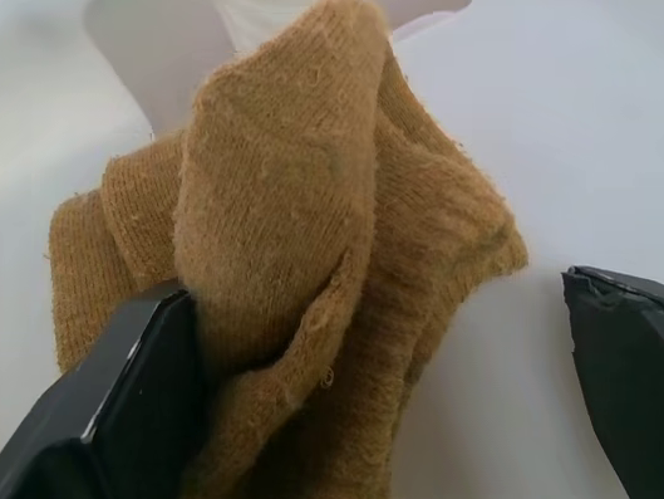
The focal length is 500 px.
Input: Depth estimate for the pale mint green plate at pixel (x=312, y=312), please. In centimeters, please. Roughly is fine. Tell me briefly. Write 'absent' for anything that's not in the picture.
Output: absent
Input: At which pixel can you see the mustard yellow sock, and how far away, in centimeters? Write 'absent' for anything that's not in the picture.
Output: (x=291, y=311), 8 cm
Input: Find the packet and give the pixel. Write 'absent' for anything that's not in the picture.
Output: absent
